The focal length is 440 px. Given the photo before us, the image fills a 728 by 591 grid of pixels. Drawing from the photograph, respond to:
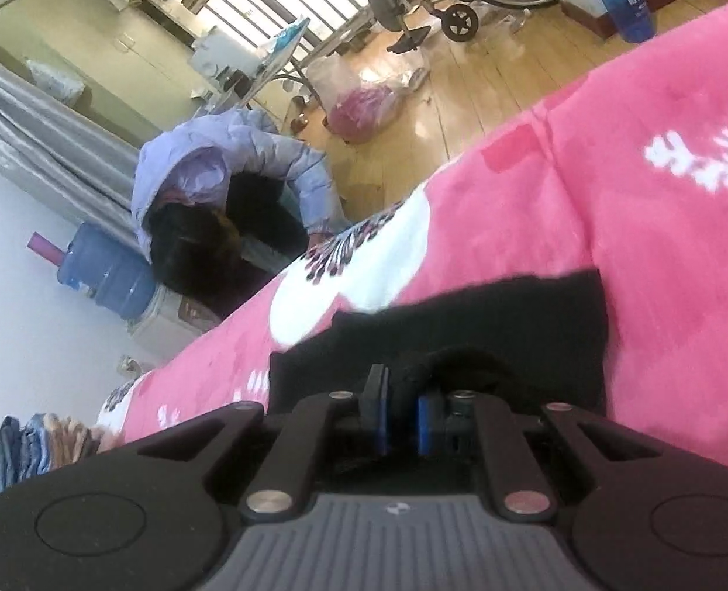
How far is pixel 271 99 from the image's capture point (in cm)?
227.9

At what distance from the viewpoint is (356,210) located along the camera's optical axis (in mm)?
1448

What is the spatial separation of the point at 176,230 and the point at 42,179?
93.7 centimetres

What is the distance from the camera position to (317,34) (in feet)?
8.315

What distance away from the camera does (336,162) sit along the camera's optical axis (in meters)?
1.764

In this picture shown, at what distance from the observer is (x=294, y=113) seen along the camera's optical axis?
7.817 feet

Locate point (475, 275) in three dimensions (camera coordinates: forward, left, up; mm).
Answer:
(265, -69, 12)

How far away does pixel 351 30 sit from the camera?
2.366 meters

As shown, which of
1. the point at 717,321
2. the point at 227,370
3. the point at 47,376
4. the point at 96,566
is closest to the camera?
the point at 96,566

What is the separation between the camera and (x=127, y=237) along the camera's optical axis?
1.416 m

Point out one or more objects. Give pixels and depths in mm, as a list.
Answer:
- lilac jacket (227, 164): 946 mm
- blanket (713, 205): 164 mm
- garment (449, 322): 248 mm

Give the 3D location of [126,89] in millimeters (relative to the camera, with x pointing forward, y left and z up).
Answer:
(1541, 1052, 876)

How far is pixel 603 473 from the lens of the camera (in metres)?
0.059

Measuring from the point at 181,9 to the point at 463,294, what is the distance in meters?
2.598

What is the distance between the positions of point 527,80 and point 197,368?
1.183m

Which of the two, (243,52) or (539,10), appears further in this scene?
(243,52)

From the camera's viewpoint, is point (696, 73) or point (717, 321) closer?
point (717, 321)

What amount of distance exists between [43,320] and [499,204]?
5.369 feet
